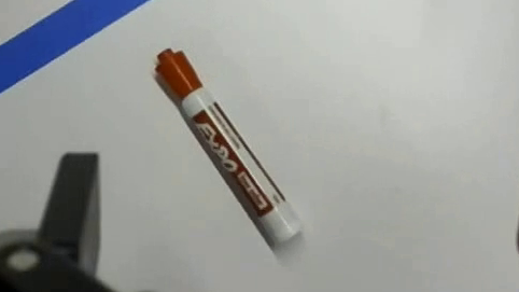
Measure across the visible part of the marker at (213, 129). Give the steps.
True size ≈ 12.4 cm
Opposite edges: (160, 52), (290, 241)
Size in pixels = √((290 − 160)² + (241 − 52)²) = 229 px
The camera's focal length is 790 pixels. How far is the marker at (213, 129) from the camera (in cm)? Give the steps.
Distance from the camera = focal length × true size / size in pixels = 790 × 12.4 / 229 = 42.8 cm
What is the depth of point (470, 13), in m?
0.431
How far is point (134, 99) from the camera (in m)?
0.445
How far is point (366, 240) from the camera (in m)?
0.425
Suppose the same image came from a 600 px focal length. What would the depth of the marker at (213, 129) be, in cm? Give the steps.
Distance from the camera = focal length × true size / size in pixels = 600 × 12.4 / 229 = 32.5 cm
